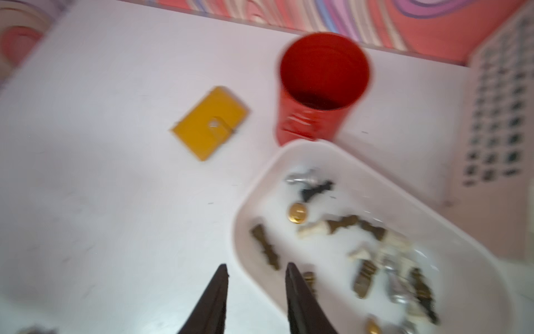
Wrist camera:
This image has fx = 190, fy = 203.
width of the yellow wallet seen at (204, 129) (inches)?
Close to 4.2 in.
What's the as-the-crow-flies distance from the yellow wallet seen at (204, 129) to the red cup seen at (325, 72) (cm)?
I'd say 18.8 cm.
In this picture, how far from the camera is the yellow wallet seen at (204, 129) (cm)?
Roughly 29.7 cm.
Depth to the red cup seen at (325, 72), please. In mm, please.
It's 230 mm away.
